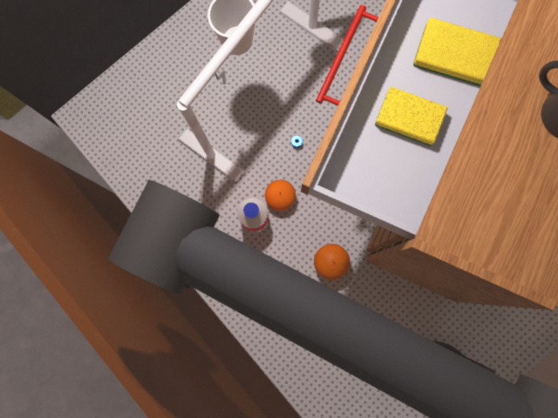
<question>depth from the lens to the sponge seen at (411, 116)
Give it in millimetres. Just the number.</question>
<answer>857</answer>
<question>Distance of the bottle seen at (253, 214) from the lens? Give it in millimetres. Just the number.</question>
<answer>1086</answer>
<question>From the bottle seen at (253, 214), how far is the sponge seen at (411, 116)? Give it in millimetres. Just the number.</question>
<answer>368</answer>
